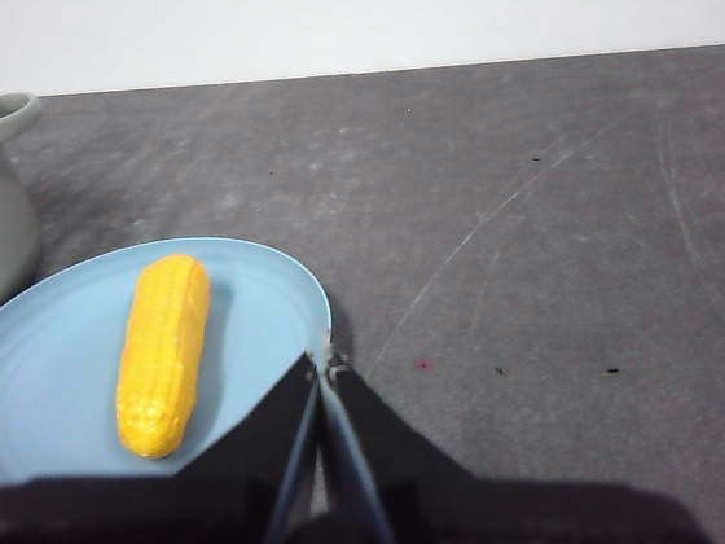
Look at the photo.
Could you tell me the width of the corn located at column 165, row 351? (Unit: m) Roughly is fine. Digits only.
0.04
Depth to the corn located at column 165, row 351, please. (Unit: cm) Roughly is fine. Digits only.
27
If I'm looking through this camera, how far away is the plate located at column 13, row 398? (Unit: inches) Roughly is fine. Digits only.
12
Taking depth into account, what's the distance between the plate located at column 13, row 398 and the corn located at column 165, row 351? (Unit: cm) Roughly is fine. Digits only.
9
